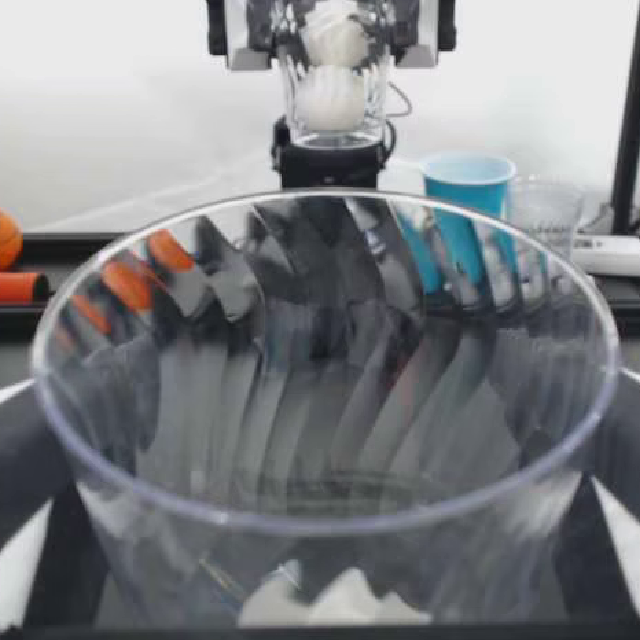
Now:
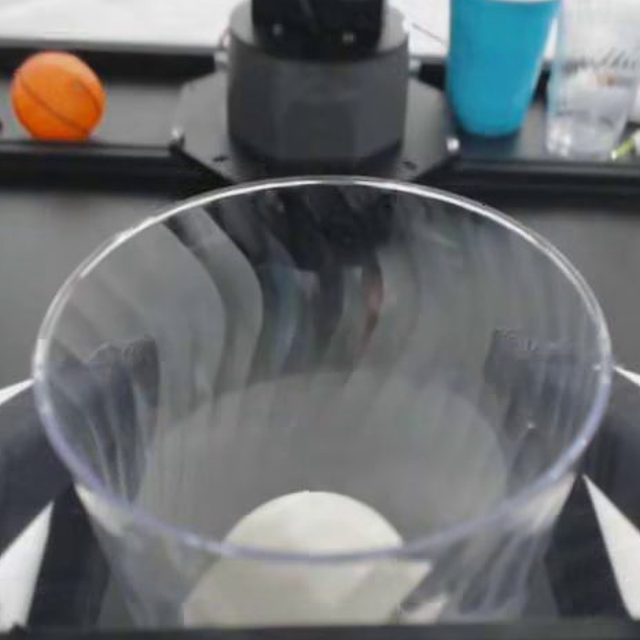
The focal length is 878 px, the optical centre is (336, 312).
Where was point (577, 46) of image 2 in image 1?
[522, 217]
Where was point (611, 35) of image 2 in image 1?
[546, 207]
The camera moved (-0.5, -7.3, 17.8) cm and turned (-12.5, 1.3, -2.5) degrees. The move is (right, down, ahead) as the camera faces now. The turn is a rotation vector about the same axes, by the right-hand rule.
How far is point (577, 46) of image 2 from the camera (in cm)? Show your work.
Match in image 1: (522, 217)
Lens distortion: small
With the camera's turn undone = (522, 217) rotated by (12.5, -1.3, 2.5) degrees = (518, 25)
Shift in x = 518 - 577 = -59 px
Pixels from centre = 518 - 336 = 182 px
Depth = (focal length × move right - pixels from centre × move ahead) / shift = (878 × (-0.5) - 182 × 17.8) / (-59) = (-439 - 3239.6) / (-59) = -3678.6 / (-59) = 62.3 cm
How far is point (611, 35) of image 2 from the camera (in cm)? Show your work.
Match in image 1: (546, 207)
Lens distortion: small
With the camera's turn undone = (546, 207) rotated by (12.5, -1.3, 2.5) degrees = (544, 15)
Shift in x = 544 - 611 = -67 px
Pixels from centre = 544 - 336 = 208 px
Depth = (focal length × move right - pixels from centre × move ahead) / shift = (878 × (-0.5) - 208 × 17.8) / (-67) = (-439 - 3702.4) / (-67) = -4141.4 / (-67) = 61.8 cm
